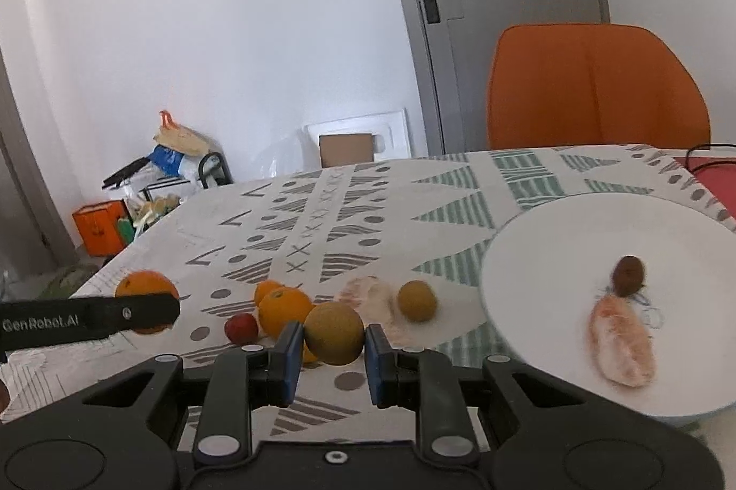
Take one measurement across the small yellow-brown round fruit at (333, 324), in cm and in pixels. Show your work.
Actual size ≈ 2.2 cm
Edge pixels: (333, 302), (333, 365)
Size in pixels = 365 - 302 = 63 px
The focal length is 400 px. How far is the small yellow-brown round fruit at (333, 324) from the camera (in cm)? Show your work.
Distance from the camera = focal length * actual size / size in pixels = 400 * 2.2 / 63 = 14.0 cm
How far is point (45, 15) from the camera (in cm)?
170.0
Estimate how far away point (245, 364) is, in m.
0.086
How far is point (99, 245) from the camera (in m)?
2.331
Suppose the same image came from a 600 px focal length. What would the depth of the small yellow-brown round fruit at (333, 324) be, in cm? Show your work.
Distance from the camera = focal length * actual size / size in pixels = 600 * 2.2 / 63 = 21.0 cm
